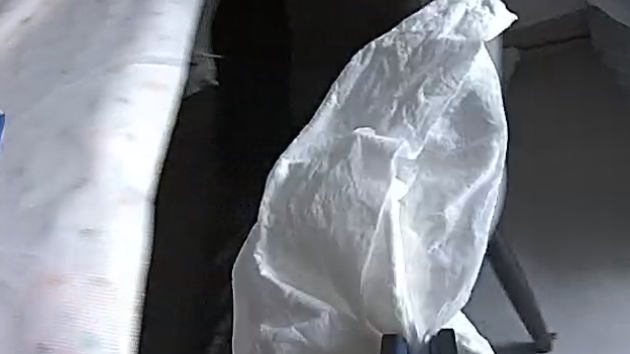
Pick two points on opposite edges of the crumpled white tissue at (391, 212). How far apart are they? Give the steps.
Real size: about 5.4 cm
Edges: (257, 215), (498, 210)
Size in pixels = sqrt((498 - 257)^2 + (215 - 210)^2) = 241 px
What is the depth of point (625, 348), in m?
0.855
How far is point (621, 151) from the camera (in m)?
1.080
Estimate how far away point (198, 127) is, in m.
0.723
